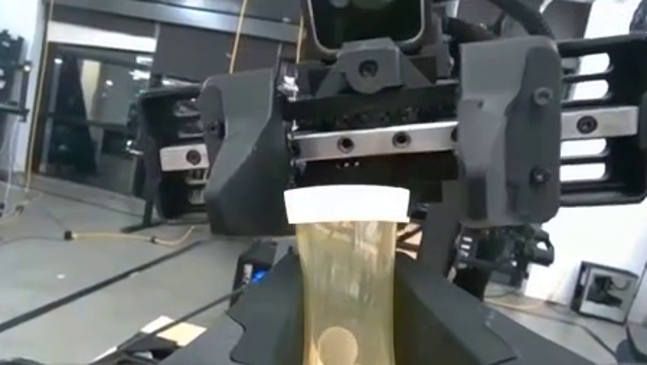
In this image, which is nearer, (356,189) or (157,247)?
(356,189)

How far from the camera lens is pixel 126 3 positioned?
5103 mm

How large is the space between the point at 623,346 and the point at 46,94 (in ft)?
18.92

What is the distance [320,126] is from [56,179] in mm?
5945

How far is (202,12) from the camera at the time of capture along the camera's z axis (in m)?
5.01

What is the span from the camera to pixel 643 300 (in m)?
4.82

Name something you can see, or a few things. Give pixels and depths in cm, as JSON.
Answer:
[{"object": "bottle", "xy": [349, 326], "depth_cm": 8.8}]

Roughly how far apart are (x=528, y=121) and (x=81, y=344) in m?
2.67

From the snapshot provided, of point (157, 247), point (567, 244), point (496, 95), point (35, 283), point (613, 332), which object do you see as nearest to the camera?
point (496, 95)

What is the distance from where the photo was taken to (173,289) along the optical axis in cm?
330.3

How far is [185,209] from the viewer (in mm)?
192

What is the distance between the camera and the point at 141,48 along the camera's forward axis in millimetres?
5094

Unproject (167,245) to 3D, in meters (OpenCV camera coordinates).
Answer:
(-1.467, 0.598, 4.308)

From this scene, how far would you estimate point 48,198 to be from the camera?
508.9 centimetres

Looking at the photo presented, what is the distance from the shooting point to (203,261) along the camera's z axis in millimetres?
4098

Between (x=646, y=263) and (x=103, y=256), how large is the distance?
519.6cm

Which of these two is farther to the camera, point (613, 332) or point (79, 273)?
point (613, 332)

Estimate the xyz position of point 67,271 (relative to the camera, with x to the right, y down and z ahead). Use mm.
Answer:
(-1832, 638, 3211)
